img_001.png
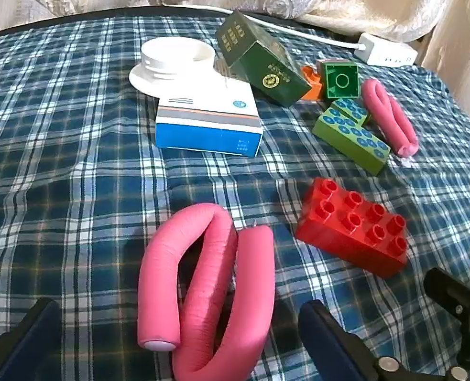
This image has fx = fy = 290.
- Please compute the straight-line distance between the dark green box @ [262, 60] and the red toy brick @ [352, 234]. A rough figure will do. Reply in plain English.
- The vector from the dark green box @ [262, 60] to the red toy brick @ [352, 234] has a length of 131 mm.
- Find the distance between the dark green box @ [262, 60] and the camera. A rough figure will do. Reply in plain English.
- From the viewpoint of this photo, the dark green box @ [262, 60] is 195 mm away.
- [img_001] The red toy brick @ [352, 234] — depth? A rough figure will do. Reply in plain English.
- Looking through the camera, the red toy brick @ [352, 234] is about 140 mm away.
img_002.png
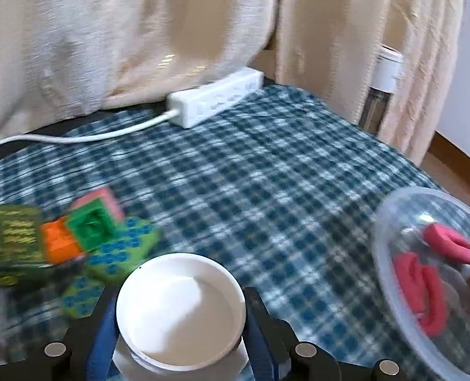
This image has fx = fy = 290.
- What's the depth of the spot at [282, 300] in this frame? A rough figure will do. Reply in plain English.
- The scene depth at the spot at [282, 300] is 209 mm.
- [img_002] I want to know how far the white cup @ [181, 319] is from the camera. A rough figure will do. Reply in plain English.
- The white cup @ [181, 319] is at a depth of 98 mm.
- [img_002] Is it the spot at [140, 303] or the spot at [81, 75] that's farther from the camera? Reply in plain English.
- Between the spot at [140, 303] and the spot at [81, 75], the greater distance from the camera belongs to the spot at [81, 75].
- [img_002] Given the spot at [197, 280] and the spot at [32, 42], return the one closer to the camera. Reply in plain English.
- Between the spot at [32, 42] and the spot at [197, 280], the nearer to the camera turns out to be the spot at [197, 280].
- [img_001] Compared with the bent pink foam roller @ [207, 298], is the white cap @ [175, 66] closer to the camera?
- no
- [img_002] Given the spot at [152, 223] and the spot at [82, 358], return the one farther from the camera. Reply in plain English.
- For the spot at [152, 223] versus the spot at [82, 358], the deeper object is the spot at [152, 223].
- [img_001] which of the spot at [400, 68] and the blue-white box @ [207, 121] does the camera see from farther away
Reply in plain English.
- Of the spot at [400, 68] and the blue-white box @ [207, 121], the more distant from the viewpoint is the spot at [400, 68].
